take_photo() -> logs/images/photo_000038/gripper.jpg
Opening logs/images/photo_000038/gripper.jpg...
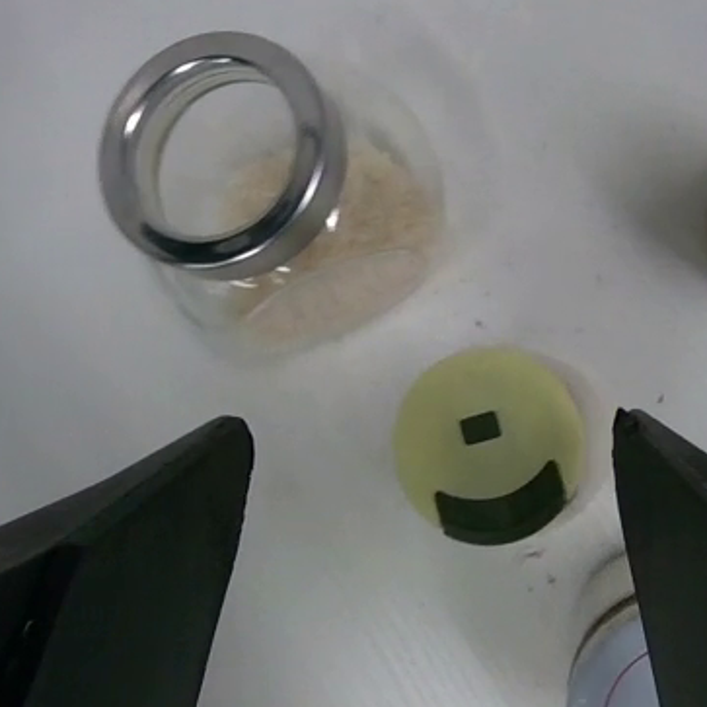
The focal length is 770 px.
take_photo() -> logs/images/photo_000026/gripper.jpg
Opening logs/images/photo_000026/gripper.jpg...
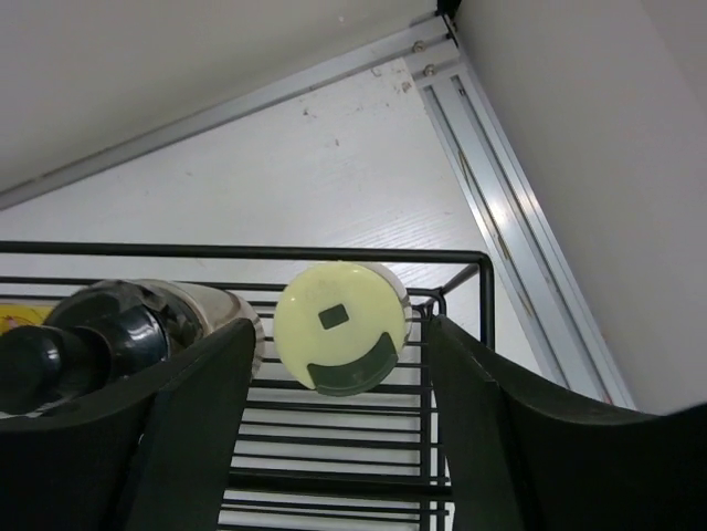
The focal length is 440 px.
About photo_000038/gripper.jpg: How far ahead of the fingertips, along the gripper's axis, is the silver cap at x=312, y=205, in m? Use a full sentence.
The silver cap at x=312, y=205 lies ahead of the gripper tips, along the gripper axis, by 0.076 metres.

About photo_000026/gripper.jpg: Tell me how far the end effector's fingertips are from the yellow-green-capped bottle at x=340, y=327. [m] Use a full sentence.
The gap between the jaw tips and the yellow-green-capped bottle at x=340, y=327 is about 0.004 metres.

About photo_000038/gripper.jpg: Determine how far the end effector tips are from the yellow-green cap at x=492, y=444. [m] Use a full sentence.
Measured from the fingertips, the yellow-green cap at x=492, y=444 is 0.039 metres away.

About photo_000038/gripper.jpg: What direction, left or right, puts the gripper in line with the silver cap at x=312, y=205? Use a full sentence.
With the gripper as reference, the silver cap at x=312, y=205 sits to the left.

